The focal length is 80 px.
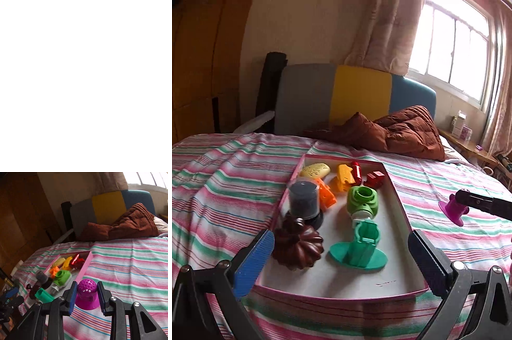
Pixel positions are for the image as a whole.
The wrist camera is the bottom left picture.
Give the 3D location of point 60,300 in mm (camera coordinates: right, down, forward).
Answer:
(-25, 45, 70)

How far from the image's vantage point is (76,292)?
0.10 m

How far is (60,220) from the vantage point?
143.9 centimetres

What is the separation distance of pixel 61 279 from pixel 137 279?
9.00 inches

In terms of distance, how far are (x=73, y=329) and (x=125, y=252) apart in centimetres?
31.5

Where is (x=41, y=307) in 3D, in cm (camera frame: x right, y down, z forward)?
(-4.4, 5.1, 6.0)

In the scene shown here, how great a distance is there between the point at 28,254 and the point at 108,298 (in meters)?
1.21

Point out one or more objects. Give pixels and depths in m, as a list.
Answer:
- pink tray (84, 267): 0.265 m
- striped bed (146, 275): 0.175 m

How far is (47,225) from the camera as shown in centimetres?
126.0

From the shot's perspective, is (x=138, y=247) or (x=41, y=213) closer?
(x=138, y=247)

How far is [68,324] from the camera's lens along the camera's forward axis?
0.14 m

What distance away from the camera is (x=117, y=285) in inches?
7.52

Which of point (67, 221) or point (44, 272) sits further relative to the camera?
point (67, 221)

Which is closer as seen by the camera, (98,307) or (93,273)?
(98,307)

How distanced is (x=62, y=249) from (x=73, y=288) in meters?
0.48

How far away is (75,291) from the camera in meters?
0.09

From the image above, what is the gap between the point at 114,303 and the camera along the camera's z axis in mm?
65

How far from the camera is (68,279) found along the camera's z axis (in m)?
0.24
